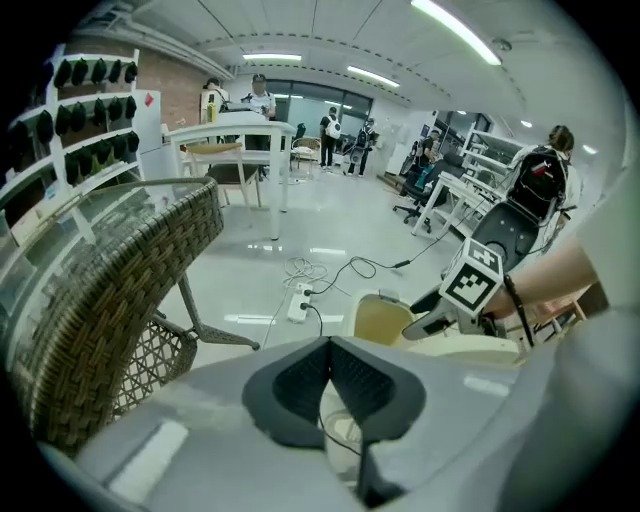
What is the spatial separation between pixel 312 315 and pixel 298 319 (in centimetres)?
8.8

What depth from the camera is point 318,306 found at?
77.6 centimetres

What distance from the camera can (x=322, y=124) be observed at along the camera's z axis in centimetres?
271.8

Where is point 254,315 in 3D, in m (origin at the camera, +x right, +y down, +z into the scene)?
(-0.335, 0.265, 0.674)

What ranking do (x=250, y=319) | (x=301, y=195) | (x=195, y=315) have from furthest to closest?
(x=301, y=195), (x=250, y=319), (x=195, y=315)

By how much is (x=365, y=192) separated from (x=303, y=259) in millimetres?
2107

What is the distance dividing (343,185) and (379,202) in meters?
0.750

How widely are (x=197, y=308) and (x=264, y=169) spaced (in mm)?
2547

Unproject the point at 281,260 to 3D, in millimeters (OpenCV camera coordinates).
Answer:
(-273, -4, 965)

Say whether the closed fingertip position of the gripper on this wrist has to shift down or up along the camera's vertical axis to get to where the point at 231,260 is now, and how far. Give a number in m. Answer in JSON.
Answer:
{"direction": "up", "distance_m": 0.058}

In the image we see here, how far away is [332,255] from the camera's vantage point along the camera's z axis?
109.1 centimetres

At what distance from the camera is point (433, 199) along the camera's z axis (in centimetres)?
132.4

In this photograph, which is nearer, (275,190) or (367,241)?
(275,190)

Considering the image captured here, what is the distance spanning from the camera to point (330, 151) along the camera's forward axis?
3.190 meters

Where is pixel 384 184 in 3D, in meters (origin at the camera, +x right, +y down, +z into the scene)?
(1.564, -1.966, 3.463)

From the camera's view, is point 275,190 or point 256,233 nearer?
point 275,190

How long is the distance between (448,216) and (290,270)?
2886 mm

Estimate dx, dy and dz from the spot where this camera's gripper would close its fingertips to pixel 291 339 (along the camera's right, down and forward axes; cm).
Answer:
(-15.1, 30.0, 51.7)

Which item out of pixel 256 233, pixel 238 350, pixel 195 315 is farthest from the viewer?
pixel 256 233

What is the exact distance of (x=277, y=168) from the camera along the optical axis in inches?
30.47

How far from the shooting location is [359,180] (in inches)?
123.95

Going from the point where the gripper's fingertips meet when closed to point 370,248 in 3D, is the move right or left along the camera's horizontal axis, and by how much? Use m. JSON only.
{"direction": "right", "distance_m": 0.394}

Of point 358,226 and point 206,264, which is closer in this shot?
point 206,264

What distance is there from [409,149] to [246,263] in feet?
17.345

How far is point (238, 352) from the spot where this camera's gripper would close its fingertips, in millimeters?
658

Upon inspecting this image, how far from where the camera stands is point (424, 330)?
0.671 ft

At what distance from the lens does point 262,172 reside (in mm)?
2220
